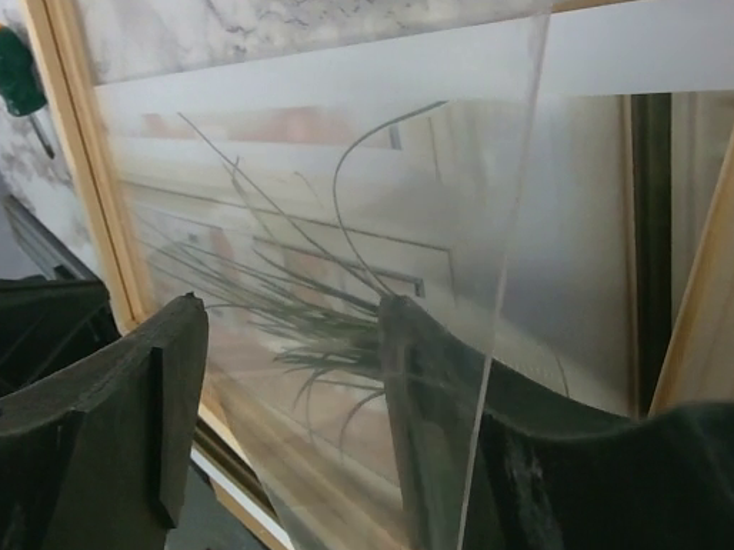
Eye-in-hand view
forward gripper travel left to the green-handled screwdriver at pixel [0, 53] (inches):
10
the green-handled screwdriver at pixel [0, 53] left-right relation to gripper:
left
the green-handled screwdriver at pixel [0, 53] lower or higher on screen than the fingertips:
higher
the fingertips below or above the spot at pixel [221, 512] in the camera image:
above
